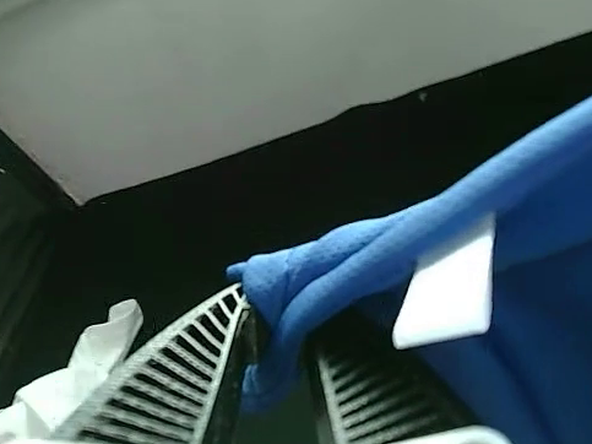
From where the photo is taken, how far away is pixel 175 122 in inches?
28.03

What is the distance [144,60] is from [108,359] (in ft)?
1.10

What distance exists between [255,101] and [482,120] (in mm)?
270

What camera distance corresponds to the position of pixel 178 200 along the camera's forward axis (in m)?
0.71

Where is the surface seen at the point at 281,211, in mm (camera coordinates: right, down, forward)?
(-16, -11, 610)

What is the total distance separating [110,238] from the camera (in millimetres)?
720

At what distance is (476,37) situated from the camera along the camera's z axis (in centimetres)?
59.0

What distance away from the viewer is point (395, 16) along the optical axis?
1.909 ft

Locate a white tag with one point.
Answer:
(446, 291)

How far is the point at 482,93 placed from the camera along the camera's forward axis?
601 millimetres

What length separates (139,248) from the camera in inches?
26.61

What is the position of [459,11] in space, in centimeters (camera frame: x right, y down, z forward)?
(17.0, -22.0, 57.0)

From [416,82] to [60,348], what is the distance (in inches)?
19.22

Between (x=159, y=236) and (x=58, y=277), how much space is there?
0.471 ft

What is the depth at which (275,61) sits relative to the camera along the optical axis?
25.12 inches
